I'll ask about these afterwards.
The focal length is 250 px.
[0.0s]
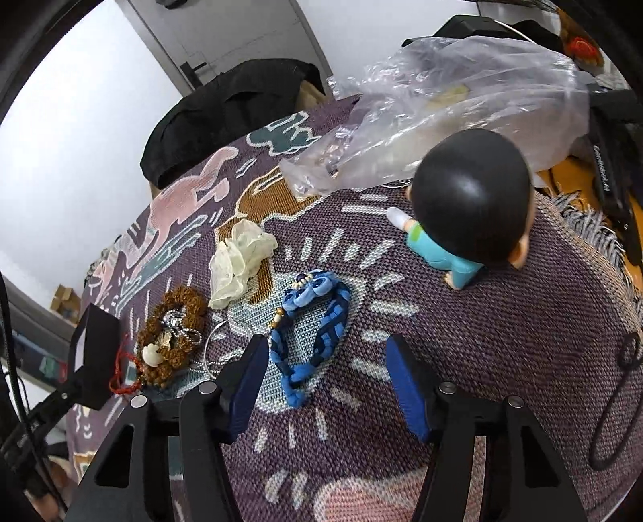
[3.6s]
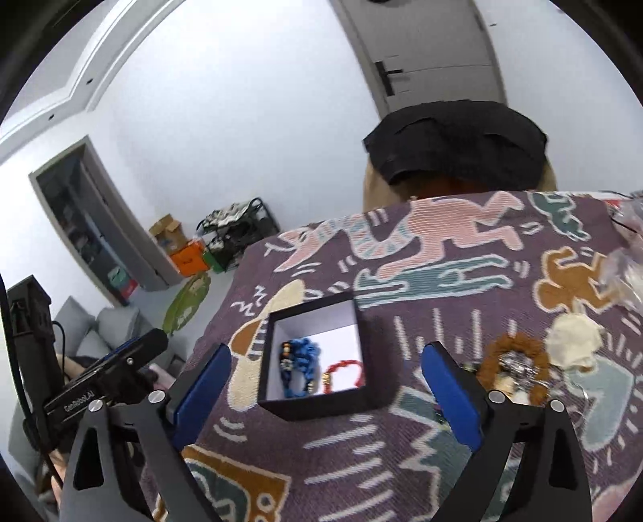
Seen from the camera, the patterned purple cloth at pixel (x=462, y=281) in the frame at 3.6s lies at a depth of 28 centimetres.
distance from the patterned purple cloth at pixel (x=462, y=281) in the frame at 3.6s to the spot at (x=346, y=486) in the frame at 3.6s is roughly 27 centimetres
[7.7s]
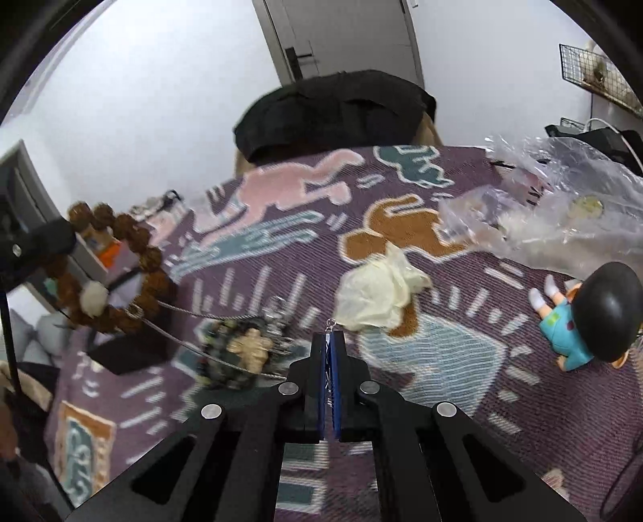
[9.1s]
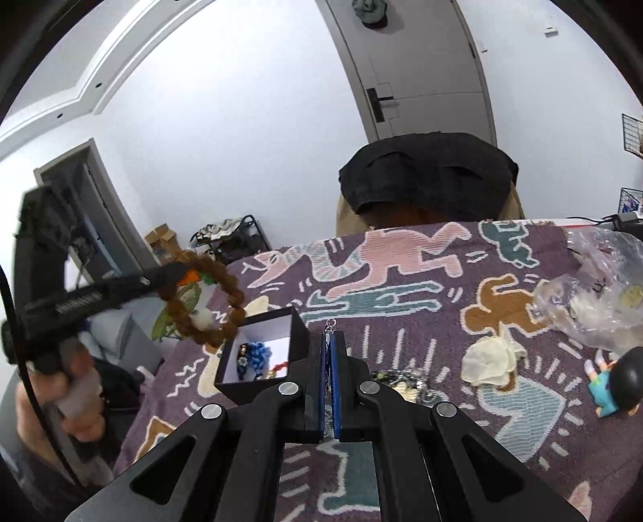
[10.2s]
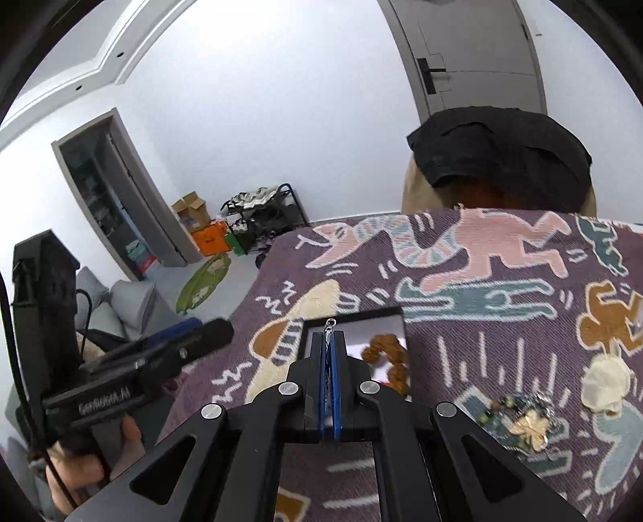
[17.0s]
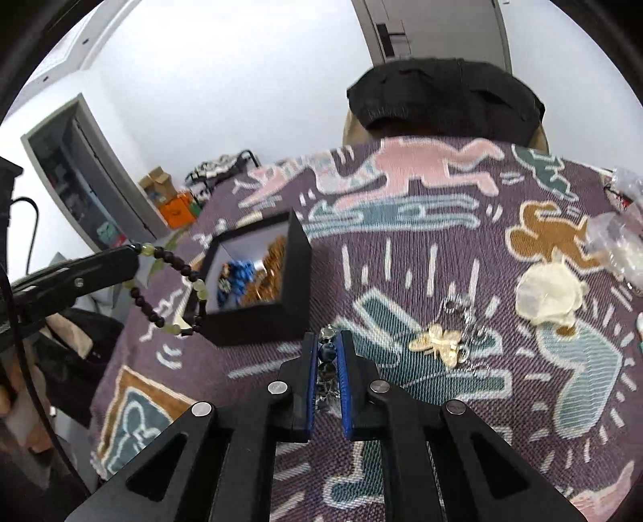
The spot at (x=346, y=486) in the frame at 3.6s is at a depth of 16 centimetres.
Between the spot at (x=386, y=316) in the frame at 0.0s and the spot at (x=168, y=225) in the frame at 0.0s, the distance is 39 centimetres.
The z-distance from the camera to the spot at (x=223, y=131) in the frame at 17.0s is 155 centimetres.
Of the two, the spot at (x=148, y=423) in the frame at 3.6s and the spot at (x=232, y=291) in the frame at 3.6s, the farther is the spot at (x=232, y=291) in the frame at 3.6s.
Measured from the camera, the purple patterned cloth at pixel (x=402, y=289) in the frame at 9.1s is 38 centimetres away.
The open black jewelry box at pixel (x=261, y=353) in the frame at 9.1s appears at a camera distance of 34 centimetres.
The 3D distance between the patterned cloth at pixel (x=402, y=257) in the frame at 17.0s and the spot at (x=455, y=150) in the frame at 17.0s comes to 22 centimetres.
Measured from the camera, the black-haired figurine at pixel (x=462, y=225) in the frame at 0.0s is 9 centimetres away.
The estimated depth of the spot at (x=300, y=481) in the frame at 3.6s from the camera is 18 centimetres.
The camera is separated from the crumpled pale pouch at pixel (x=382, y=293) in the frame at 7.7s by 18 centimetres.
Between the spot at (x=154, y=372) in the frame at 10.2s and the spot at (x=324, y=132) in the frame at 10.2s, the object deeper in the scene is the spot at (x=324, y=132) in the frame at 10.2s.
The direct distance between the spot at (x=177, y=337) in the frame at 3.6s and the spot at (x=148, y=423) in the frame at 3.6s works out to 211 centimetres.
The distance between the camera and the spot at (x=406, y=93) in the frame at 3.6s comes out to 113 centimetres.
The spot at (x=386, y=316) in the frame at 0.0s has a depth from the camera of 15 centimetres.
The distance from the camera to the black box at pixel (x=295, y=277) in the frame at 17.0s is 21 centimetres.
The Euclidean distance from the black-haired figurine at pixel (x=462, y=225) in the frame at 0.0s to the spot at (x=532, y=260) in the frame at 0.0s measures 9 centimetres.
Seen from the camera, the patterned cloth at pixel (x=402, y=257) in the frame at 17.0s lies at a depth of 24 centimetres.
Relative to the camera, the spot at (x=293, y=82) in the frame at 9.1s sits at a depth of 123 centimetres.
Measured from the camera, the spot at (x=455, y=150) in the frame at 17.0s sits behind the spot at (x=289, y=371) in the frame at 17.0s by 21 centimetres.
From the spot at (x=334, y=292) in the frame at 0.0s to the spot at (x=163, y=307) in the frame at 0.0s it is 18 centimetres.
